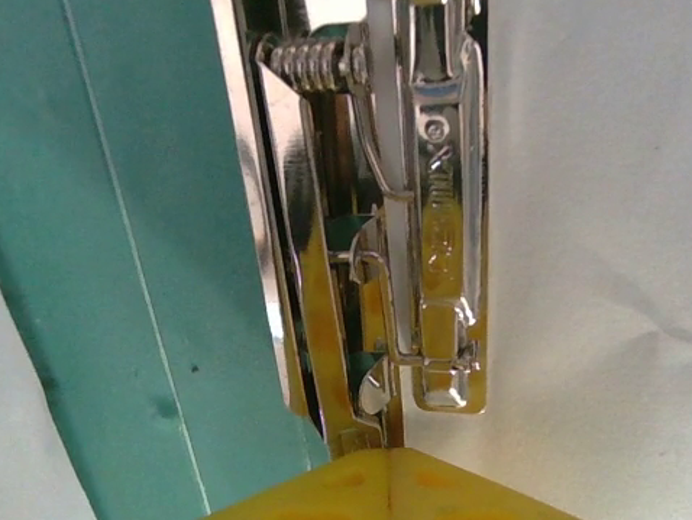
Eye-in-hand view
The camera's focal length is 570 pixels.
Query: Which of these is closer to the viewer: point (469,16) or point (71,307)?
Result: Going with point (469,16).
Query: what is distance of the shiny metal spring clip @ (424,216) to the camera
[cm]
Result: Estimated at 7.0 centimeters.
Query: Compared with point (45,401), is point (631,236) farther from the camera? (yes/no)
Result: no
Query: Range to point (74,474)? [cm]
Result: It's roughly 10.3 centimeters from the lens.
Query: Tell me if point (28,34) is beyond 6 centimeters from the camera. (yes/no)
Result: yes
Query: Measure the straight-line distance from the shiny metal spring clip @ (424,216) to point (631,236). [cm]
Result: roughly 2.8 centimeters
